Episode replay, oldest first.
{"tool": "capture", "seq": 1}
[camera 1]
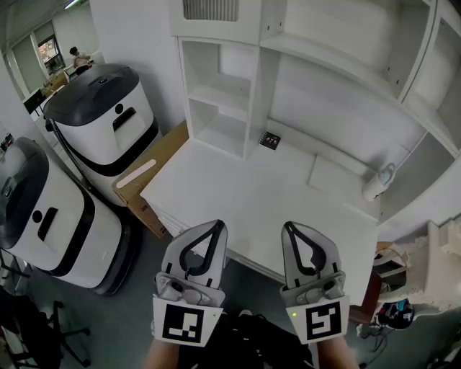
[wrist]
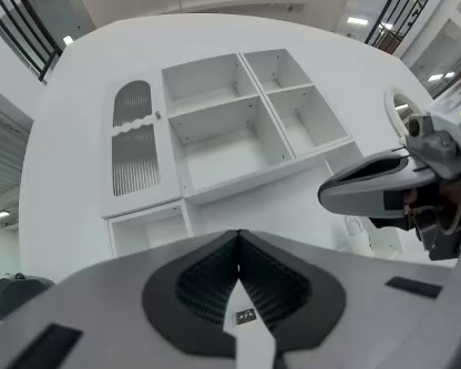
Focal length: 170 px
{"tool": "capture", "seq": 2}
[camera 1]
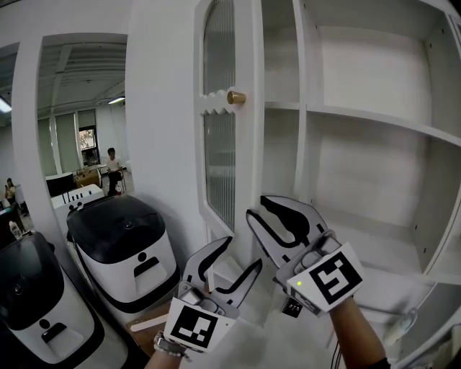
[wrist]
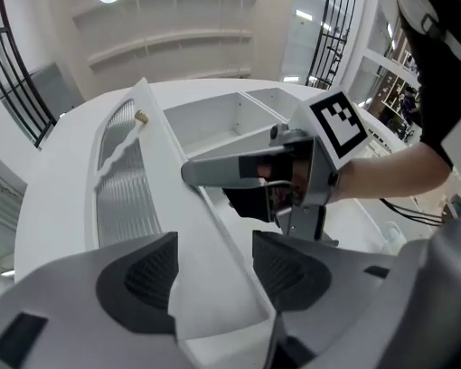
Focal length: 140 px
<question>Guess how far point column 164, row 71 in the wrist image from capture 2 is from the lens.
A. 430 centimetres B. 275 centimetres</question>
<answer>B</answer>
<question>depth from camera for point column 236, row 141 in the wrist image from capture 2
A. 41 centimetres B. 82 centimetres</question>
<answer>A</answer>
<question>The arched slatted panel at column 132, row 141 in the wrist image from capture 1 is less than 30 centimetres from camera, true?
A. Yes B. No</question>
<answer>B</answer>
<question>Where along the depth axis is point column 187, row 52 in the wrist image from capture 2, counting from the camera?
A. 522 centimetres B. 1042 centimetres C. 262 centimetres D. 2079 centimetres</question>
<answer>C</answer>
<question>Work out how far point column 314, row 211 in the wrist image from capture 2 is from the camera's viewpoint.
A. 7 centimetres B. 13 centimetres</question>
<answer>B</answer>
